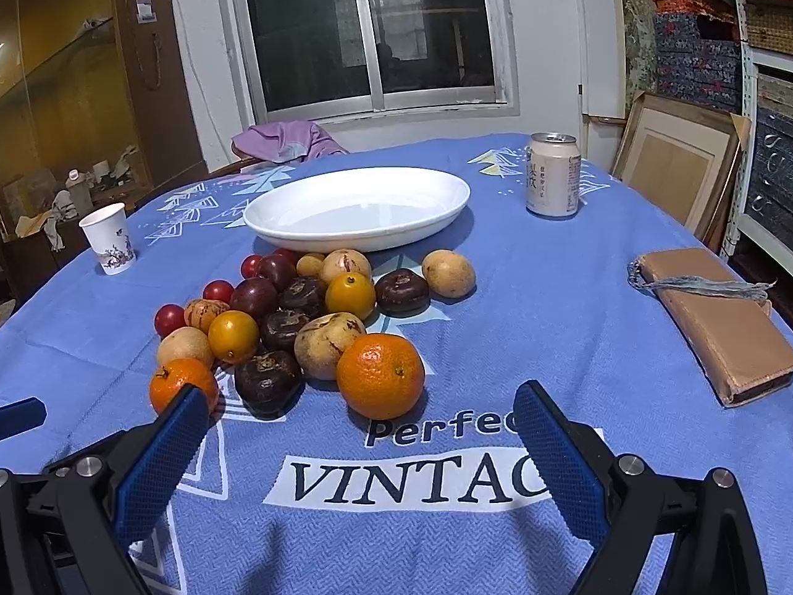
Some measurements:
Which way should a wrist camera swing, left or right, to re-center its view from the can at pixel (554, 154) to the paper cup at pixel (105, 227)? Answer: left
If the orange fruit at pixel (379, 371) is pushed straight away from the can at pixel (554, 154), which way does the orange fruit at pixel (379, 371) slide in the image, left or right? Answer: left
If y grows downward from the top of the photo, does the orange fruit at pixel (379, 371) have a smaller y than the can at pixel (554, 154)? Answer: no
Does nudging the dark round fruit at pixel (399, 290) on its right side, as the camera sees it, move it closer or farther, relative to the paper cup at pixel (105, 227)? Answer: closer
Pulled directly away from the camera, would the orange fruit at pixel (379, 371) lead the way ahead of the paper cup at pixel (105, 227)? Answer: no
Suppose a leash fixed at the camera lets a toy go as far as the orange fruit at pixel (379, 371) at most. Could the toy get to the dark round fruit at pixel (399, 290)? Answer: no
